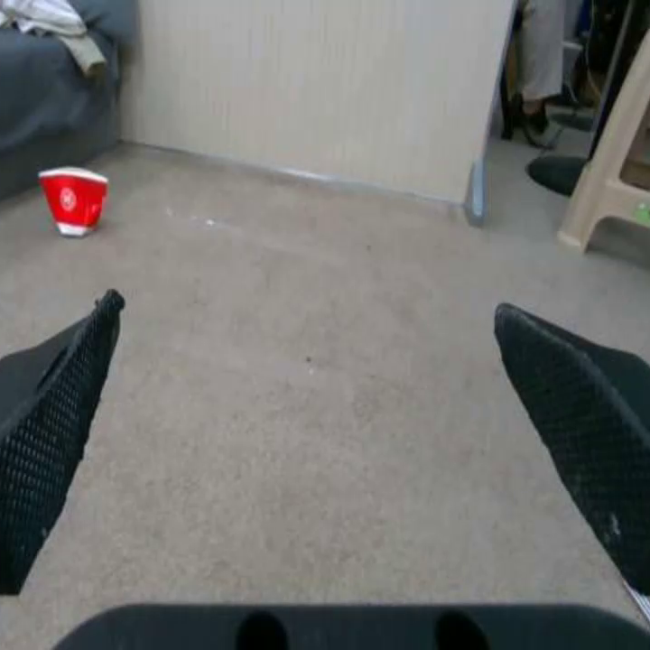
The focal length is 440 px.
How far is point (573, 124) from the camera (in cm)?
247.2
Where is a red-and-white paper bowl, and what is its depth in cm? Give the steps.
Pixel: (75, 190)
Edges: (48, 201), (104, 201)
Span in the image = 104 - 48 = 56 px
Real span ~ 12.2 cm
Depth = focal length * real span / span in the image = 440 * 12.2 / 56 = 95.9 cm
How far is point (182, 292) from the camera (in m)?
0.836
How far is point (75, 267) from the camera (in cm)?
88.2
